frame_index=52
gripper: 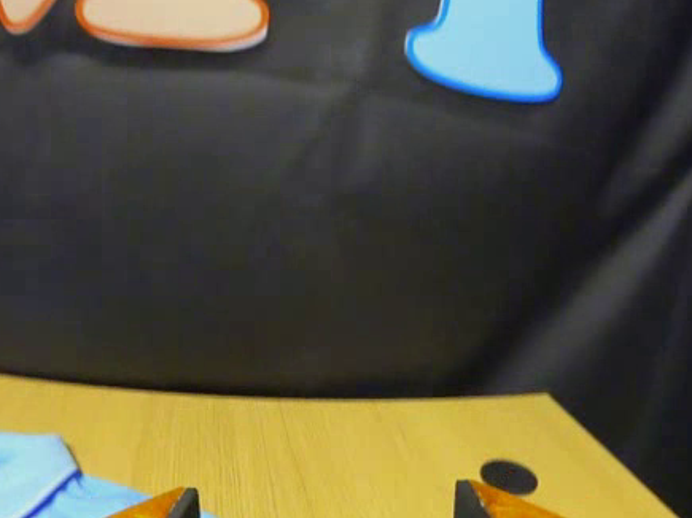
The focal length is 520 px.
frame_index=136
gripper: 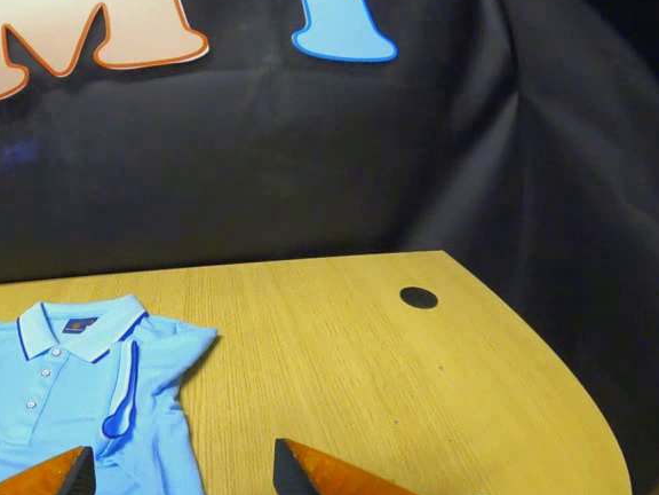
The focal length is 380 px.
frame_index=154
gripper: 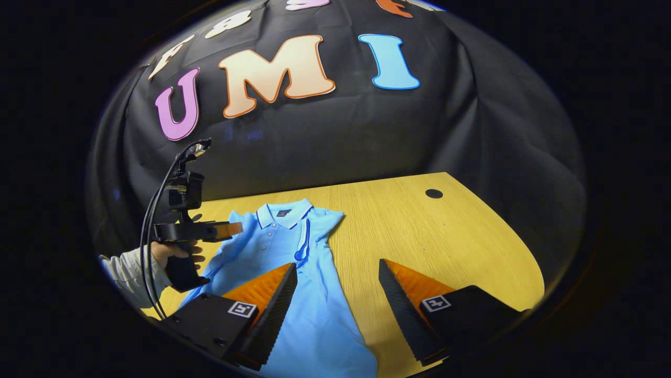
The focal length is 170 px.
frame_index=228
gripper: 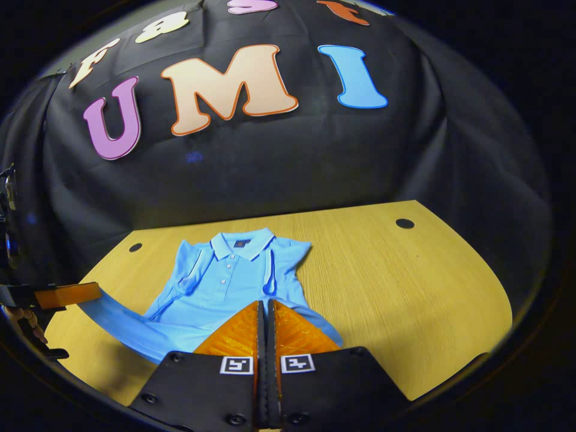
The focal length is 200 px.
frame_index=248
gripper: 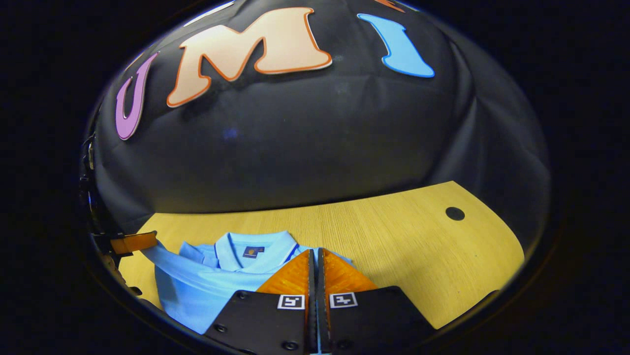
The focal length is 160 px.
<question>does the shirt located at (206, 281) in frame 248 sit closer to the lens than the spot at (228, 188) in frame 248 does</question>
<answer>yep</answer>
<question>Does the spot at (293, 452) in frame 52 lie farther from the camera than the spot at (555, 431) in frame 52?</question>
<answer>nope</answer>
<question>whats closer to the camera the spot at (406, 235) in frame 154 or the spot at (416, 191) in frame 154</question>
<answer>the spot at (406, 235) in frame 154</answer>
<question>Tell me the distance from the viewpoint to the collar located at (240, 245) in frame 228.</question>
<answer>~467 mm</answer>
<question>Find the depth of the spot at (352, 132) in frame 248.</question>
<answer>~294 mm</answer>
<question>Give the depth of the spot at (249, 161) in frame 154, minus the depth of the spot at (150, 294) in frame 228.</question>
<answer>189 mm</answer>
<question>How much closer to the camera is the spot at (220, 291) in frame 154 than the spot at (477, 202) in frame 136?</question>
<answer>486 mm</answer>
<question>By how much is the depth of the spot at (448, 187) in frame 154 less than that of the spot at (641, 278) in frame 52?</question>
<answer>123 mm</answer>
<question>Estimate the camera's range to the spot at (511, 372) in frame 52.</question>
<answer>~577 mm</answer>
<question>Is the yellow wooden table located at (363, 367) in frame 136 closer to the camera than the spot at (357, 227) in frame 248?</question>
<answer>nope</answer>
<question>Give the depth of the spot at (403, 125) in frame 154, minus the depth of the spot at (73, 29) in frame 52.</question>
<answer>177 mm</answer>
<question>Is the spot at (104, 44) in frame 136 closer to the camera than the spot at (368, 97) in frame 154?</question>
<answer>yep</answer>
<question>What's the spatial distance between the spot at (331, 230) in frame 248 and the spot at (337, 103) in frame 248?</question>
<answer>~277 mm</answer>
